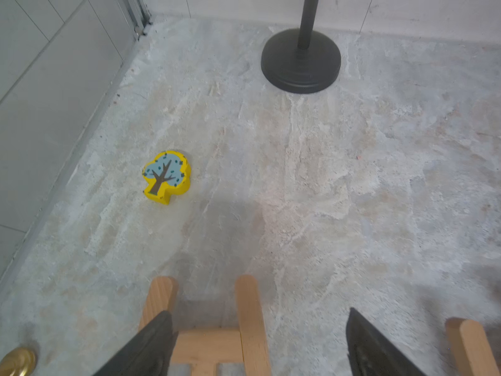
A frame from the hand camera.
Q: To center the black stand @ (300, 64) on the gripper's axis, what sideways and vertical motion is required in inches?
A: Right: 2.2 in, up: 4.3 in.
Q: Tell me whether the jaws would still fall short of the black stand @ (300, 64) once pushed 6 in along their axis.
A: Yes.
